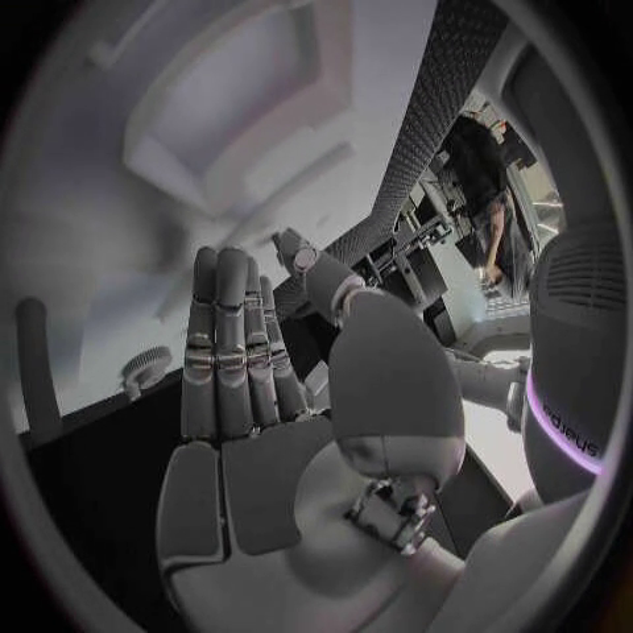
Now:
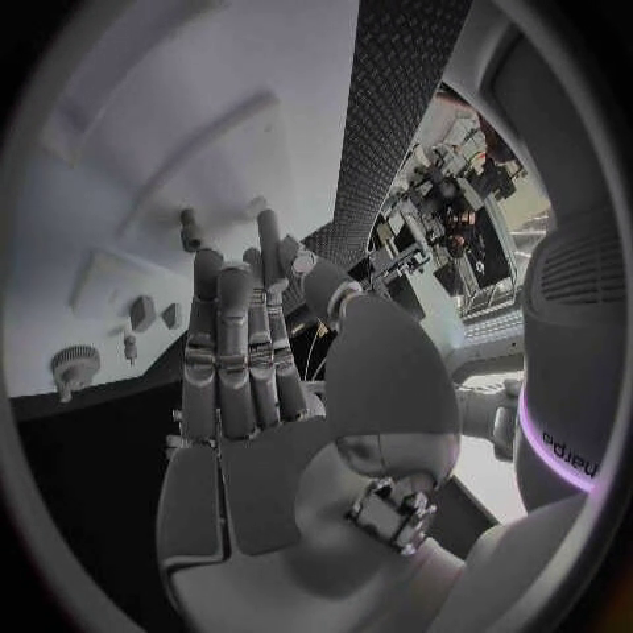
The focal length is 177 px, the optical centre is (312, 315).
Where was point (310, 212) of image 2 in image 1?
[354, 215]
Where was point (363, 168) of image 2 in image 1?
[398, 174]
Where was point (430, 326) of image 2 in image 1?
[451, 299]
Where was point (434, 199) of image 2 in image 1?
[455, 168]
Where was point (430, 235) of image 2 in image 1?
[451, 205]
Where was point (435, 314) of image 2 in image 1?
[457, 287]
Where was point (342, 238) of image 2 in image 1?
[373, 225]
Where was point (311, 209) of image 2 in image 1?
[355, 212]
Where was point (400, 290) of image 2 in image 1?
[421, 263]
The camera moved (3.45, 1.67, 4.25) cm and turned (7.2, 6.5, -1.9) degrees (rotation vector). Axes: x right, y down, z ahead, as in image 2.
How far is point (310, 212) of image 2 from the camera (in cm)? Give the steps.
Same point in image 1: (354, 215)
Lens distortion: too large to triangulate
Depth by eye ≈ 18.5 cm
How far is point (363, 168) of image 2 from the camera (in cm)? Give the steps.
Same point in image 1: (398, 174)
Lens distortion: too large to triangulate
Depth by eye ≈ 16.6 cm
